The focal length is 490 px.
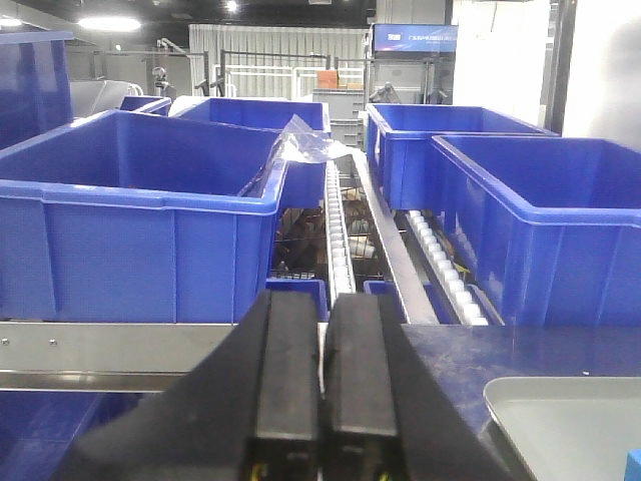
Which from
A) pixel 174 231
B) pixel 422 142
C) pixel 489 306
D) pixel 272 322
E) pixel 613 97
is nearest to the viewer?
pixel 272 322

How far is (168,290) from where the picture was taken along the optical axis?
0.564 m

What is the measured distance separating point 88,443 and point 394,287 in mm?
631

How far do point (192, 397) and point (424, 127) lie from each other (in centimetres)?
131.4

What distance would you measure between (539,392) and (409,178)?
60.5 centimetres

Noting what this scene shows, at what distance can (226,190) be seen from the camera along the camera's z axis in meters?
0.930

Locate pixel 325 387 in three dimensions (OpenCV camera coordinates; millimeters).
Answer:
(3, 31, 95)

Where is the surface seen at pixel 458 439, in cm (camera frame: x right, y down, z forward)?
(2.2, 3.2, 7.4)

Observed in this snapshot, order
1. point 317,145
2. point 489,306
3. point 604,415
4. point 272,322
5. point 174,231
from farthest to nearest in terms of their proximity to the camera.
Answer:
point 317,145 > point 489,306 > point 174,231 > point 604,415 > point 272,322

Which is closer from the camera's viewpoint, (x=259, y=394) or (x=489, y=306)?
(x=259, y=394)

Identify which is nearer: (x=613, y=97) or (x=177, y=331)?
(x=177, y=331)

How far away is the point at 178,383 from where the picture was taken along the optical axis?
8.4 cm

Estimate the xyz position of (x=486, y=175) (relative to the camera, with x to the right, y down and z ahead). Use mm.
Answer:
(236, -61, 661)

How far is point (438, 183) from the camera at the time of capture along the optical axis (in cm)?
93.1

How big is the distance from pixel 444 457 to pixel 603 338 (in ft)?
1.886

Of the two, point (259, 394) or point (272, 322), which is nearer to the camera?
point (259, 394)

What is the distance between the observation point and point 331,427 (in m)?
0.078

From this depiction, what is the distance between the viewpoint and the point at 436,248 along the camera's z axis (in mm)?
833

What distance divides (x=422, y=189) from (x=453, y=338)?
511mm

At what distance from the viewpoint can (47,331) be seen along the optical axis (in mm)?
574

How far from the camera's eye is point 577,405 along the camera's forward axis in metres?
0.413

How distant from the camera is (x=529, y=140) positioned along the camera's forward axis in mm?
920

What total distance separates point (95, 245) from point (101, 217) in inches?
1.30
